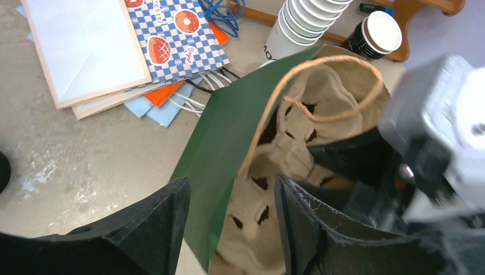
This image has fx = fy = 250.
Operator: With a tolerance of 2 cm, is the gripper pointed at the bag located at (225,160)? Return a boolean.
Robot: False
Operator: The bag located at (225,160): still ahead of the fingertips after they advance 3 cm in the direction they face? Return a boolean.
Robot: True
